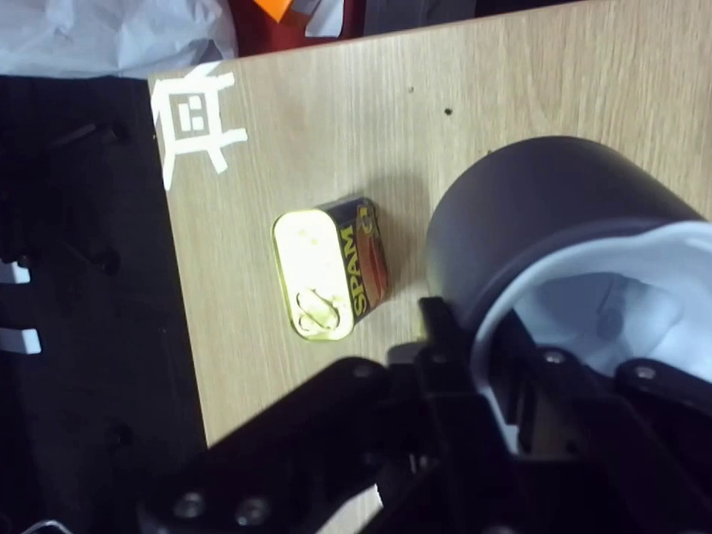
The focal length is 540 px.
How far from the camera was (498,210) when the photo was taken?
0.159 metres

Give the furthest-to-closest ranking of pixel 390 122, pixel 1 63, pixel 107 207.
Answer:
1. pixel 107 207
2. pixel 1 63
3. pixel 390 122

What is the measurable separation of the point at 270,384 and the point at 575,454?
496mm

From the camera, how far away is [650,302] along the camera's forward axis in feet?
0.544

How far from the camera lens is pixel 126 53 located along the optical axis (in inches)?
24.04

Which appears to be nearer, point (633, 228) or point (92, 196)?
point (633, 228)

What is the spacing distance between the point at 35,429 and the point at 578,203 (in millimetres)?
2461

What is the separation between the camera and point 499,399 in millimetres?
144

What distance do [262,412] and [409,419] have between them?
1.34 inches

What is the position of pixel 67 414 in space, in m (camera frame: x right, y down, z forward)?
(-1.051, 0.541, 2.018)

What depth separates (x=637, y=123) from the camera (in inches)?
14.55

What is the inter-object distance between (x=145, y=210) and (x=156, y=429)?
738mm

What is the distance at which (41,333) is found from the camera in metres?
1.972

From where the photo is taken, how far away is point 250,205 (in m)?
0.525

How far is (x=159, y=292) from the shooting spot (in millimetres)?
1679

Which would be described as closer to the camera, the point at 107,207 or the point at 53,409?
the point at 107,207

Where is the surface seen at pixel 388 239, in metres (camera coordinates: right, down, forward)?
(0.028, -0.024, 0.472)

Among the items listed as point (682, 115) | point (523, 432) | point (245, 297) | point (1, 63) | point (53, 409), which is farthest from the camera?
point (53, 409)

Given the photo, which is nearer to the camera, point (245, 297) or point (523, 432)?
point (523, 432)

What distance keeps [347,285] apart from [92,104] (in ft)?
4.968

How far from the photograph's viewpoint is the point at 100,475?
2.024 metres

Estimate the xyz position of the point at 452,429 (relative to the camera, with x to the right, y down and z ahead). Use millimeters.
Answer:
(17, 28, 93)

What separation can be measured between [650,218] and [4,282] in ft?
7.401
